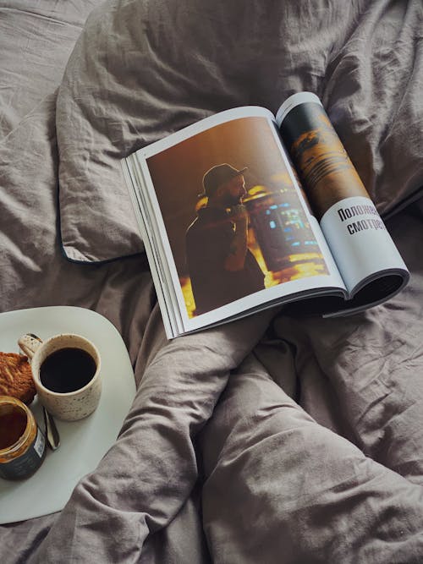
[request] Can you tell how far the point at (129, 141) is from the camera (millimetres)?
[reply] 1155 mm
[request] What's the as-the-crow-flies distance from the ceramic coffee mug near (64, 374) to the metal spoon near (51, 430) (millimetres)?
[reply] 71 mm
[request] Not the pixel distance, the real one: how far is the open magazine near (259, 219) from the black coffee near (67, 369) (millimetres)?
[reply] 317 mm
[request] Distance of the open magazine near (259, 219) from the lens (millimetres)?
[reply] 1048 mm
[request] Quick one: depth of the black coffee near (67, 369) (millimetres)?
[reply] 956 mm
